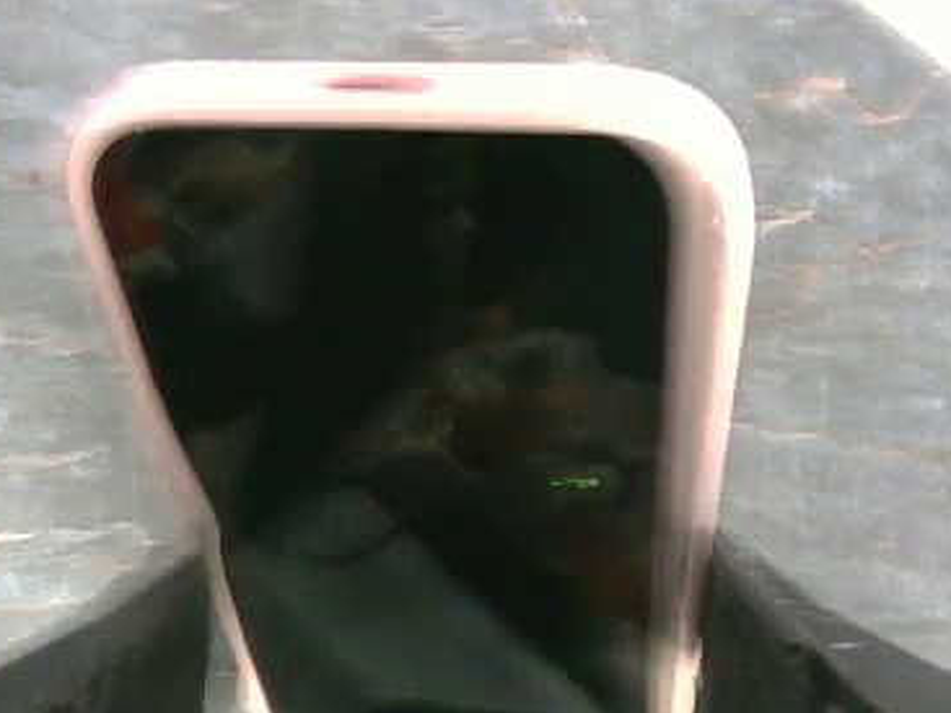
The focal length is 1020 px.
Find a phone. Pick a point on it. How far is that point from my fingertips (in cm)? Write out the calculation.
Where the fingertips would meet: pixel (467, 561), depth: about 14.9 cm
Phone: pixel (426, 302), depth: about 12.6 cm
Forward = object depth - fingertip depth = 12.6 - 14.9 = -2.3 cm
Right of the fingertips: about -0.5 cm
Down from the fingertips: about -3.5 cm
Straight-line distance = sqrt(forward^2 + right^2 + down^2) = sqrt((-2.3)^2 + (-0.5)^2 + (-3.5)^2) = 4.2 cm
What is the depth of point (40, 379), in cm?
30.5
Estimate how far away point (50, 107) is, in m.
0.306
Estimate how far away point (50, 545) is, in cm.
30.6
